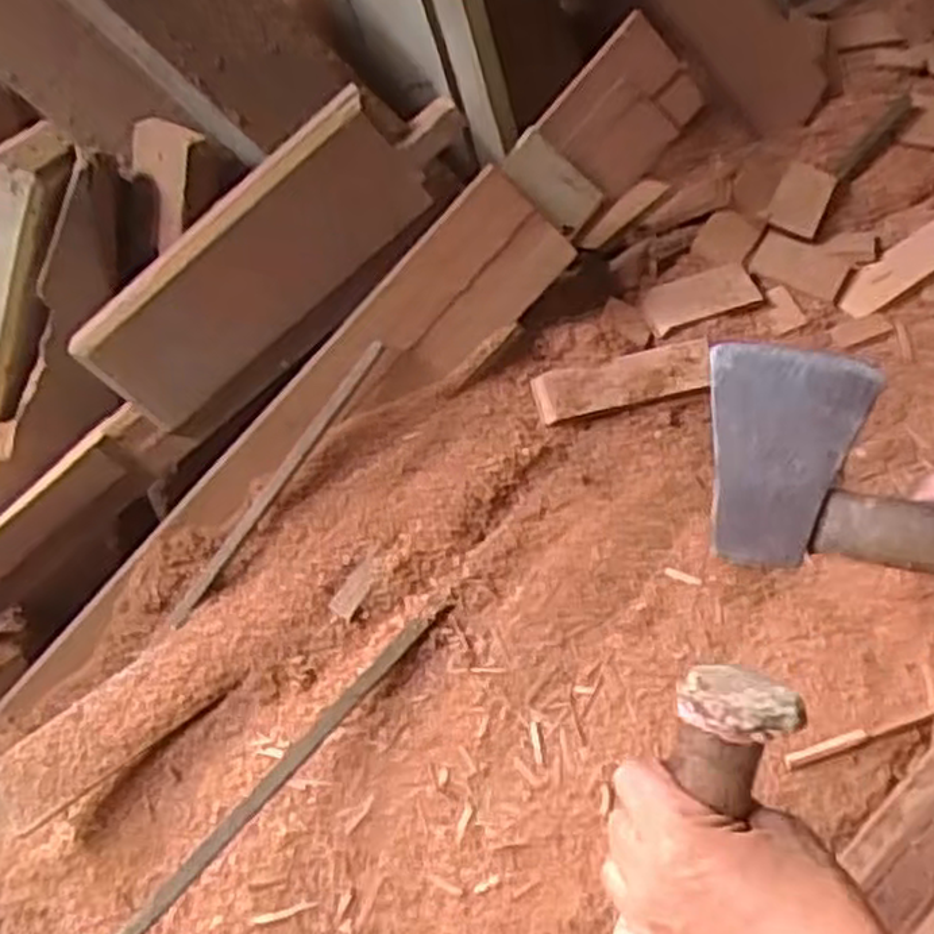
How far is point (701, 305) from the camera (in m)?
0.88
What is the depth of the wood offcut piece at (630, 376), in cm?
84.2
